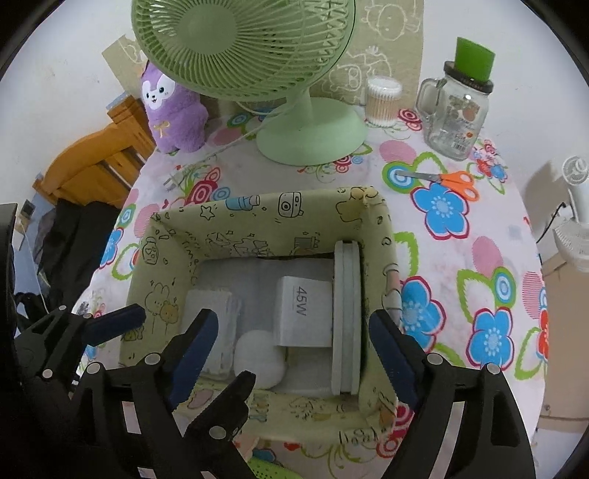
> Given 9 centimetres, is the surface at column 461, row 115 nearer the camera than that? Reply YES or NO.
NO
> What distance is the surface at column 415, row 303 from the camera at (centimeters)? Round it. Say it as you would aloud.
twenty centimetres
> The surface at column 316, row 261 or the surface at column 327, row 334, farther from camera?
the surface at column 316, row 261
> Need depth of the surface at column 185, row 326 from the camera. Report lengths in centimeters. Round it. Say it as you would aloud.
nineteen centimetres
